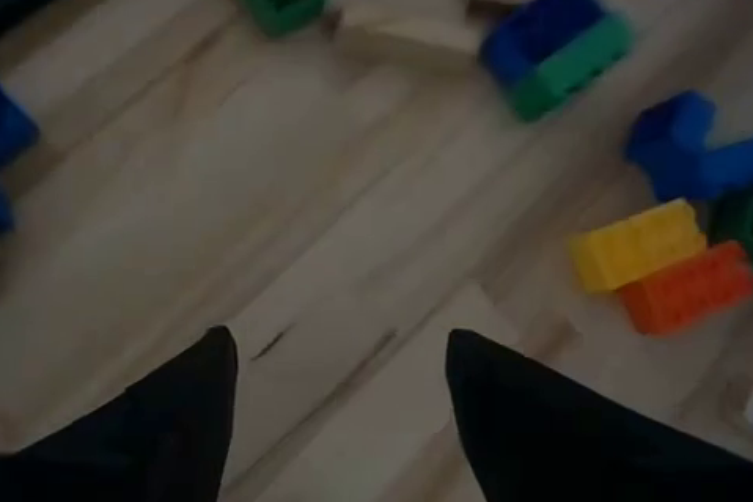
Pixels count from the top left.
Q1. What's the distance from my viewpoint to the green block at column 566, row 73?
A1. 26.0cm.

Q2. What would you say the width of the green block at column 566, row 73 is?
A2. 2.3cm.

